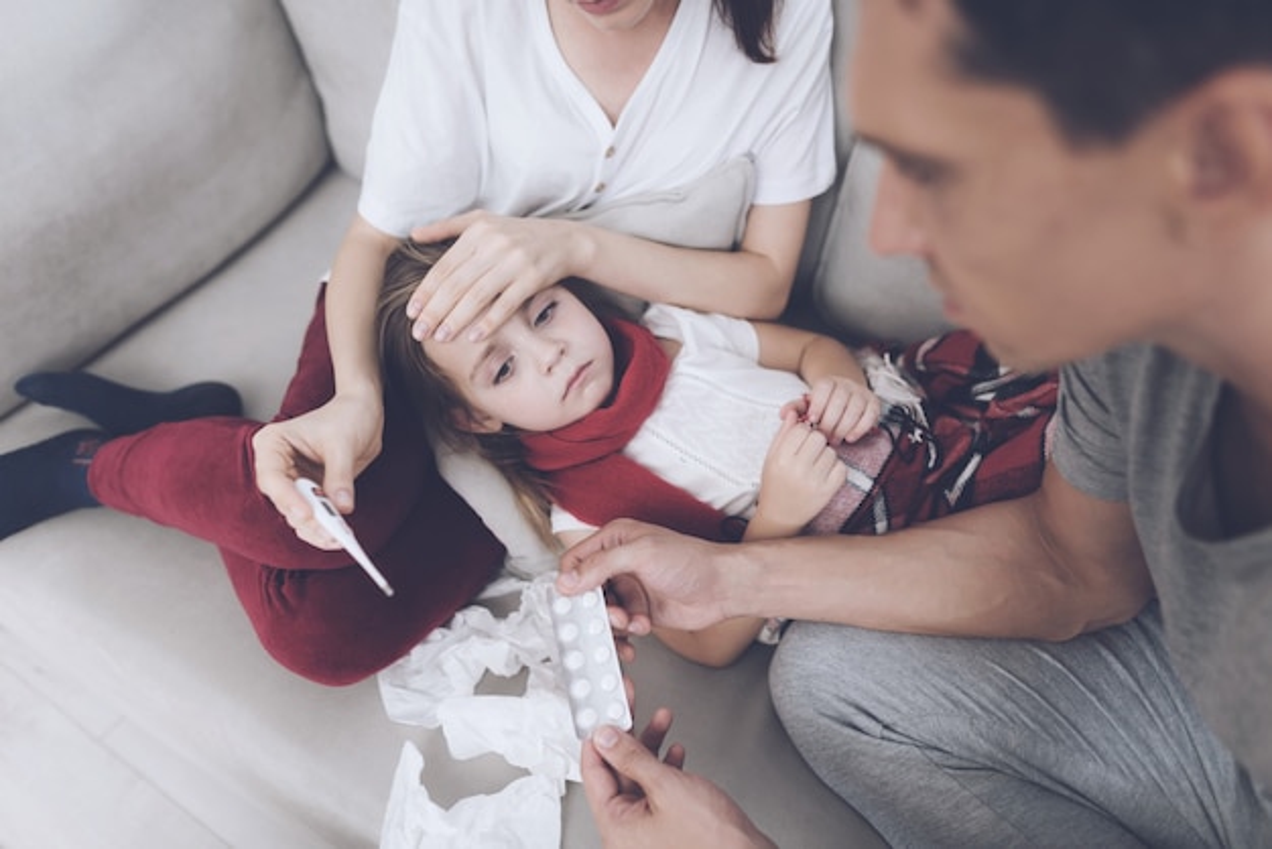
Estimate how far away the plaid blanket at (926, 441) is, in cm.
112.4
